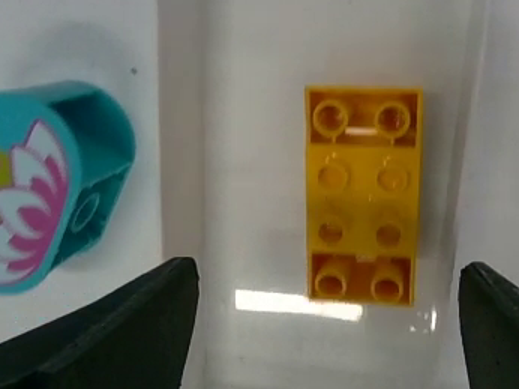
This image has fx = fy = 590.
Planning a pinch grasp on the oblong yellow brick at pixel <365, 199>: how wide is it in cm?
About 3.1 centimetres.
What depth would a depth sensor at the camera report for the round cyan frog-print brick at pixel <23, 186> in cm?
Around 16.1 centimetres.
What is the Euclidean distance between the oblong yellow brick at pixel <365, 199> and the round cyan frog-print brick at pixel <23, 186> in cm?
Approximately 9.4 centimetres.
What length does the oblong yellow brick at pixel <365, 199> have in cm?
About 6.1 centimetres, I think.
